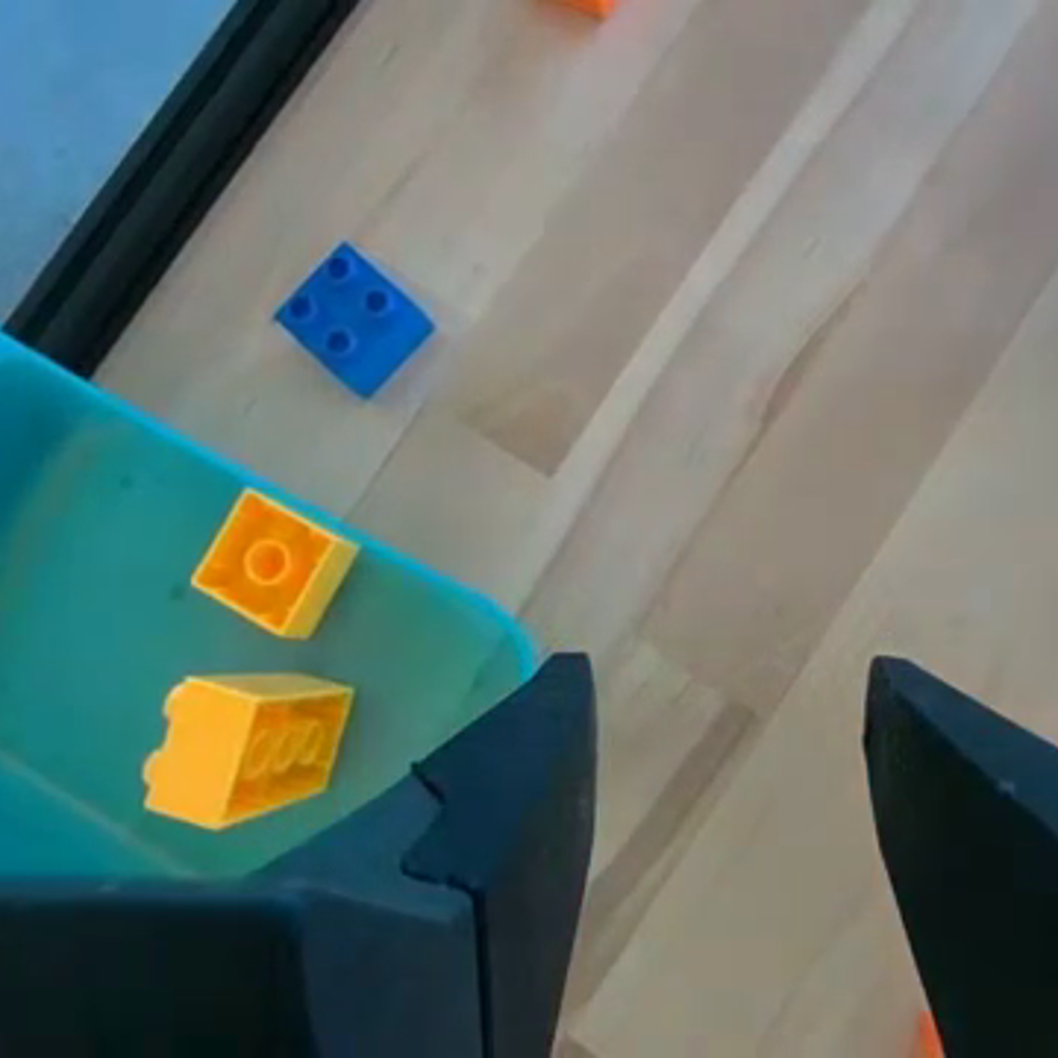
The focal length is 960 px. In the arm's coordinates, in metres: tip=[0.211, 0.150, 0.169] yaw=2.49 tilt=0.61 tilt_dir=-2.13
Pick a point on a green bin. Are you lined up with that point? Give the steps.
Green bin: pixel (22, 589)
Spot straight below the gripper: (724, 758)
Error right in the picture ~ -0.221 m
Error up in the picture ~ 0.053 m
Picture right, in the arm's axes = (cos(yaw), sin(yaw)) = (cos(2.49), sin(2.49)) = (-0.795, 0.606)
Picture up, in the arm's axes = (-sin(yaw), cos(yaw)) = (-0.606, -0.795)
Move = error right * picture right + error up * picture up = -0.221 * (-0.795, 0.606) + 0.053 * (-0.606, -0.795) = (0.144, -0.176) m
New position = tip + move = (0.211, 0.150) + (0.144, -0.176) = (0.355, -0.026) m
Distance to move = sqrt(0.144**2 + (-0.176)**2) = 0.227 m
Lined up (within 0.02 m)? 0.227 >= 0.02, so no
